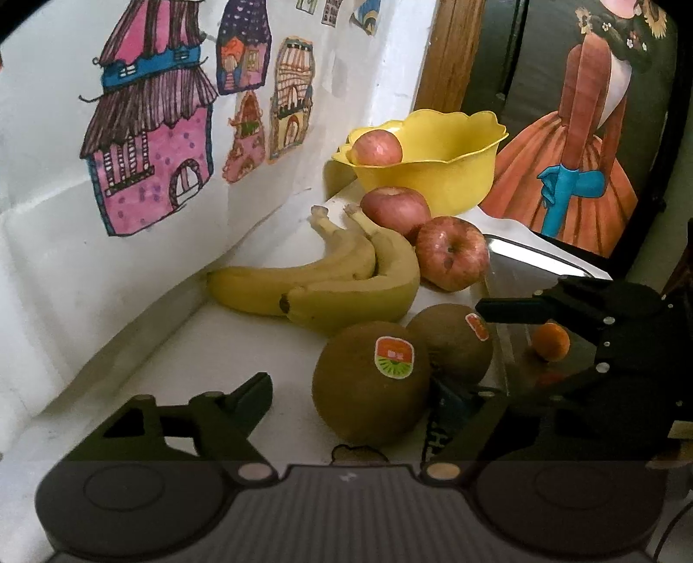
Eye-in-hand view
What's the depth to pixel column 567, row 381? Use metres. 0.117 metres, roughly.
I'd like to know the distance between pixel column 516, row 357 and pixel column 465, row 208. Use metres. Just about 0.195 metres.
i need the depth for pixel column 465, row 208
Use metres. 0.343 metres, roughly.
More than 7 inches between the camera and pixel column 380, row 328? no
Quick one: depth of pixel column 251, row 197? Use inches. Looks like 8.2 inches.
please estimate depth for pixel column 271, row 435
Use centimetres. It's roughly 14.2 centimetres from the lens.
